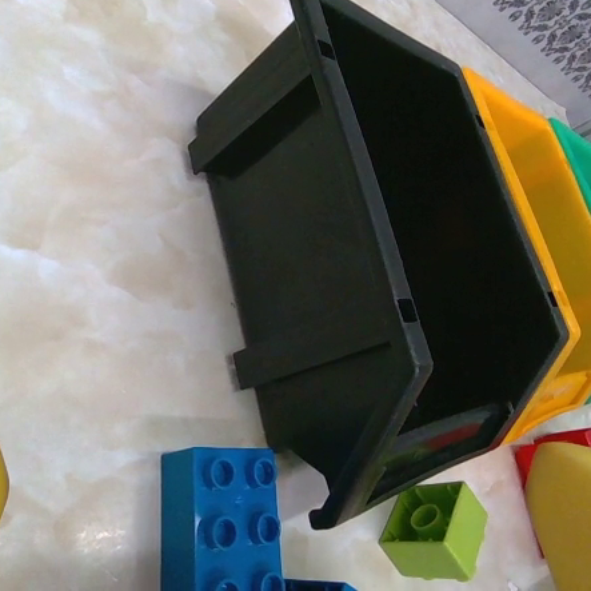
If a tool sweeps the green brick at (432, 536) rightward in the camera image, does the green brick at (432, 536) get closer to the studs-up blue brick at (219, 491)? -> no
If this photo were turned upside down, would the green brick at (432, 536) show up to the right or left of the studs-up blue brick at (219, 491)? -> left
